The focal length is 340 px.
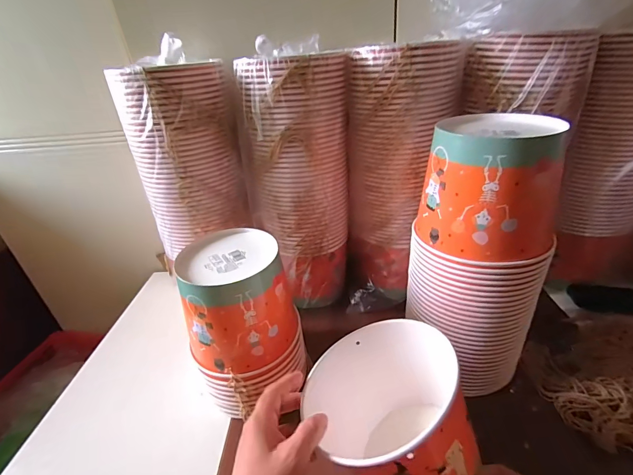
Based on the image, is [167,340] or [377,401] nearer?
[377,401]

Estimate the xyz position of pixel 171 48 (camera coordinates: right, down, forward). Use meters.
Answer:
(-0.224, -0.293, 0.520)

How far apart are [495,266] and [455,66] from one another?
0.961 feet

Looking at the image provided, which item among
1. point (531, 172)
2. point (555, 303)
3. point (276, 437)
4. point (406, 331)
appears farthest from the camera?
point (555, 303)

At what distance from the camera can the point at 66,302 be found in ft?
3.366

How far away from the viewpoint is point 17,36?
877 millimetres

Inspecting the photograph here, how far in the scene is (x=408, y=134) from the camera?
49.4cm

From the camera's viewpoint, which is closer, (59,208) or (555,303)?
(555,303)

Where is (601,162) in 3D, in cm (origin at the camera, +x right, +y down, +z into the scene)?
(44.2, -11.6, 52.0)

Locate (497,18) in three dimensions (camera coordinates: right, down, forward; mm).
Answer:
(217, -264, 405)

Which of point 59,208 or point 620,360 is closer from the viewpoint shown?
point 620,360

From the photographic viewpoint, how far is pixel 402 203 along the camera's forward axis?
0.549 m

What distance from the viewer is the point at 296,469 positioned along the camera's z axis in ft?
0.890

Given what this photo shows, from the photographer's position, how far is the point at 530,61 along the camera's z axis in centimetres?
43.8

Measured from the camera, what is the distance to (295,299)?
25.83 inches

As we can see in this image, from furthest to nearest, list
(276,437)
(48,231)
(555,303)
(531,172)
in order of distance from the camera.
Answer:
(48,231), (555,303), (531,172), (276,437)

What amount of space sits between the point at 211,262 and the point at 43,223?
845 millimetres

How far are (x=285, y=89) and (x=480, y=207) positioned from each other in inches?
11.58

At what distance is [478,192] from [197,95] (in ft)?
1.317

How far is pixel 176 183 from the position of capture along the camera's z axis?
0.526 metres

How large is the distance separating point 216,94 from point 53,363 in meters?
0.909

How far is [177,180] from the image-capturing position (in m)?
0.523

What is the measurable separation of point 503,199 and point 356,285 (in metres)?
0.369
